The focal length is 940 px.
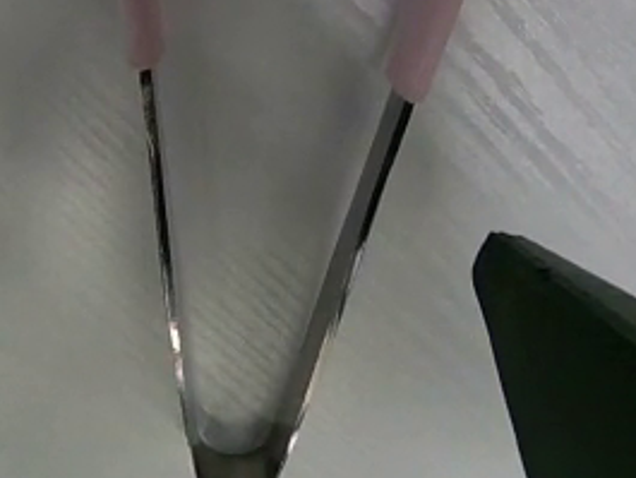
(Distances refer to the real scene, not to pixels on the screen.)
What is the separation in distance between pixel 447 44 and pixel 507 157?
24mm

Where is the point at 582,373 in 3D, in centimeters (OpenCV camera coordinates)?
(3.2, 1.6, 11.9)

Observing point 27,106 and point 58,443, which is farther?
point 58,443

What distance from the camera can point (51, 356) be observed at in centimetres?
18.1

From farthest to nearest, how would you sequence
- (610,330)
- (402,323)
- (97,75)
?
1. (402,323)
2. (97,75)
3. (610,330)

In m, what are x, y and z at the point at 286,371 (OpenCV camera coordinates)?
(-0.006, 0.025, 0.186)

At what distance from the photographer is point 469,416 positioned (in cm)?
19.3

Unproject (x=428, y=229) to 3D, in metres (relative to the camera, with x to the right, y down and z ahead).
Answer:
(0.020, -0.002, 0.177)

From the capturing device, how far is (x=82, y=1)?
0.15 meters

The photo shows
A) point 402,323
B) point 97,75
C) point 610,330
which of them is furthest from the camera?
point 402,323

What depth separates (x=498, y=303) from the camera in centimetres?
15.3

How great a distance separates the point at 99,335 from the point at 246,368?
0.03 m

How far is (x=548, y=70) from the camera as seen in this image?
0.17 metres

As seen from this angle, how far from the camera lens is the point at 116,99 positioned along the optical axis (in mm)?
163

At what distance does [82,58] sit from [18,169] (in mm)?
24

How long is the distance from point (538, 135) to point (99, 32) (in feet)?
0.27

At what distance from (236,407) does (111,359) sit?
2.6cm

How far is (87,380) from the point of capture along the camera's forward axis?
7.21 inches

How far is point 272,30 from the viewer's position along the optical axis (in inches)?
6.31

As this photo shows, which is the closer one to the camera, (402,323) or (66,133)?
(66,133)

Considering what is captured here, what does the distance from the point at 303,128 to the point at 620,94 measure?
5.7cm

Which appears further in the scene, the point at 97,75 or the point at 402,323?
the point at 402,323

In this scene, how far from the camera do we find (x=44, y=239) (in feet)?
0.56
